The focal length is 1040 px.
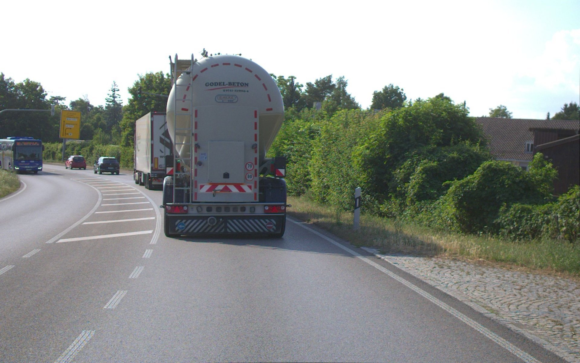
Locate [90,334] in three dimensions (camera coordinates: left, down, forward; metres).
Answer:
(1.76, 1.38, 9.23)

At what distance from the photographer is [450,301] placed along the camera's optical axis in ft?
39.4

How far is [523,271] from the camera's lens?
16102 millimetres

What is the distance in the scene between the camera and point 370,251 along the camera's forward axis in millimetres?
18784

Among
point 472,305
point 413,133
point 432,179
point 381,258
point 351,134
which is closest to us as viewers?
point 472,305

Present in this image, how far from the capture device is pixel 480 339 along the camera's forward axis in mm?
9290

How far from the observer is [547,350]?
8.89 m

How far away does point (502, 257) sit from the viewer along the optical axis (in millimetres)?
17159

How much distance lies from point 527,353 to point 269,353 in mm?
2164

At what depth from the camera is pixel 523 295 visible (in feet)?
42.1

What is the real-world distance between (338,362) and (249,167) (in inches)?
503

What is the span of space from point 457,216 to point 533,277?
351 inches

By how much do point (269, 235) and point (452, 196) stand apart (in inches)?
277

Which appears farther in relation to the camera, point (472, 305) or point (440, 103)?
point (440, 103)

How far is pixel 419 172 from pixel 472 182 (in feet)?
16.9

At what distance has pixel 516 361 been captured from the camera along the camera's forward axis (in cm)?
830

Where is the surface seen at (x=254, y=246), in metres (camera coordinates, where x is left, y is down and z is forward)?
(0.62, 1.24, 18.78)

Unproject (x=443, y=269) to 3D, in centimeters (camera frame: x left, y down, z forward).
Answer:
(-234, 137, 1557)

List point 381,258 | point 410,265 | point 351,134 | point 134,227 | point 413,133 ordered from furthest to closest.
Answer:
point 351,134
point 413,133
point 134,227
point 381,258
point 410,265

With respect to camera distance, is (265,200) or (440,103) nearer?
(265,200)

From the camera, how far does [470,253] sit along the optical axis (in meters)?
17.9

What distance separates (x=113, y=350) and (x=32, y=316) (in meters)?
2.18

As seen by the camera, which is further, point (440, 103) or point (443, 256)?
point (440, 103)
